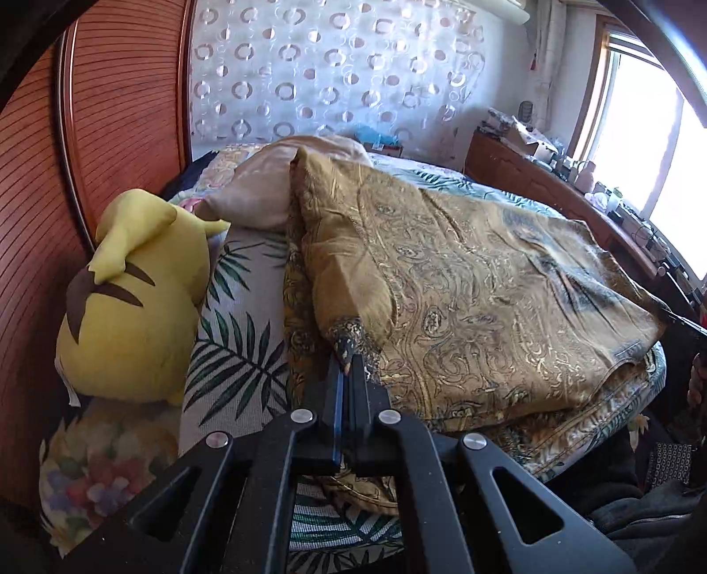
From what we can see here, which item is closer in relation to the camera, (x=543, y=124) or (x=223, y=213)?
(x=223, y=213)

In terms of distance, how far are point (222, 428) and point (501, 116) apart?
2280 mm

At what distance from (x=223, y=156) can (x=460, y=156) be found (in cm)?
185.4

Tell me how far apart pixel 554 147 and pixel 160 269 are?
2.179 meters

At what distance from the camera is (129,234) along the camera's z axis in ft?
0.923

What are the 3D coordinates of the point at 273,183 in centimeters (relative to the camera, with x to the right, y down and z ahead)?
(-7.2, -11.2, 24.7)

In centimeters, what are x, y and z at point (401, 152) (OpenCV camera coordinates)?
(37.7, -100.8, 168.5)

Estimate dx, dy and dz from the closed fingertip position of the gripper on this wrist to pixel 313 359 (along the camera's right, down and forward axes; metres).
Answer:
(-0.016, -0.004, 0.002)

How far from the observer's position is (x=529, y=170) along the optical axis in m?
1.335

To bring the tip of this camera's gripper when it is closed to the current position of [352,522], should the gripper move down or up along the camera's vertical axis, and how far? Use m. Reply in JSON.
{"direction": "down", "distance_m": 0.068}

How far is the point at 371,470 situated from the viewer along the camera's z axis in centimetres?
6.5

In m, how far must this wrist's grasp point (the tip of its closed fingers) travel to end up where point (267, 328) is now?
0.059

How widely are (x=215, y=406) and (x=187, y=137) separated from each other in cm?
120.3

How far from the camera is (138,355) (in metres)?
0.239

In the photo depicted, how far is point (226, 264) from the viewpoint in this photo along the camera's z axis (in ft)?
0.636

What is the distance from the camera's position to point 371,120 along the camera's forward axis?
168.6 cm

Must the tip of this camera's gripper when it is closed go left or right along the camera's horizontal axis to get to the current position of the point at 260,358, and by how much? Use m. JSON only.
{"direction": "left", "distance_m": 0.049}

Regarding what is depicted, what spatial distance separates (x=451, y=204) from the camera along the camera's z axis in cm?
27.7

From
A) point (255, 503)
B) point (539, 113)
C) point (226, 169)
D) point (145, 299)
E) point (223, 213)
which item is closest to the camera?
point (255, 503)

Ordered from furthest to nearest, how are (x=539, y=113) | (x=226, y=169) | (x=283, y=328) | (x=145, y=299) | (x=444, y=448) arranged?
(x=539, y=113) > (x=226, y=169) > (x=145, y=299) > (x=283, y=328) > (x=444, y=448)

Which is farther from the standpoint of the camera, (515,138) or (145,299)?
(515,138)

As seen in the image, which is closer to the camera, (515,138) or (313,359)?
(313,359)

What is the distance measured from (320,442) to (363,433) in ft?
0.043

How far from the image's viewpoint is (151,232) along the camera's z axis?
318 mm

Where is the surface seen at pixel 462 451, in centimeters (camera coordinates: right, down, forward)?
(3.2, 4.2, 6.1)

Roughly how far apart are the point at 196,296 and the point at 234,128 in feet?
5.782

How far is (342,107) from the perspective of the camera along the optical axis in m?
1.592
